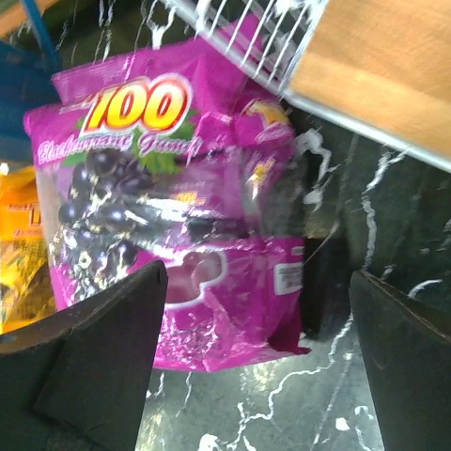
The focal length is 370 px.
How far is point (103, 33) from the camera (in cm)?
27.5
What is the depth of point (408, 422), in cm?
9.1
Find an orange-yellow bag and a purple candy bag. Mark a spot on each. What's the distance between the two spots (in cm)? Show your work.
Orange-yellow bag: pixel (3, 290), depth ≈ 21.4 cm
Purple candy bag: pixel (162, 152), depth ≈ 16.5 cm
Offset across the image ≈ 12.8 cm
Depth offset = 21.4 − 16.5 = 4.9 cm
Total distance = √(offset across the image² + depth offset²) = √(12.8² + 4.9²) = 13.7 cm
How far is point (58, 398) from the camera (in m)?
0.072
